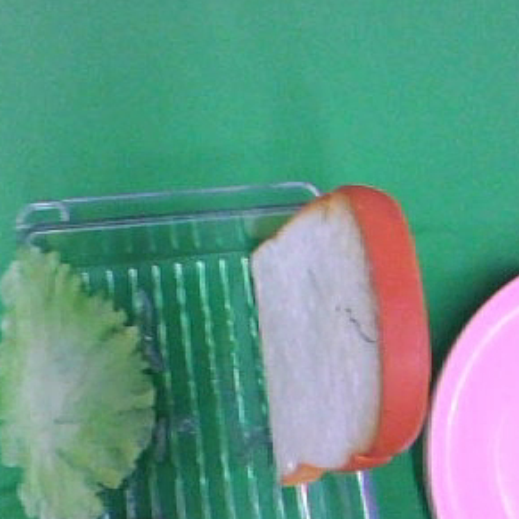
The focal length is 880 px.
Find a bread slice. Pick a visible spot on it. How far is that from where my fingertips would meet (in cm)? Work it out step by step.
Where the fingertips would meet: at (240, 502), depth ≈ 12.1 cm
Bread slice: at (337, 279), depth ≈ 31.1 cm
Forward = object depth − fingertip depth = 31.1 − 12.1 = 19.0 cm
Right of the fingertips ≈ 3.5 cm
Down from the fingertips ≈ -2.9 cm
Distance = √(forward² + right² + down²) = √(19.0² + 3.5² + (-2.9)²) = 19.5 cm
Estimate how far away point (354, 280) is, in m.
0.299
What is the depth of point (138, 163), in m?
0.425
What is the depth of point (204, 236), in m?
0.410
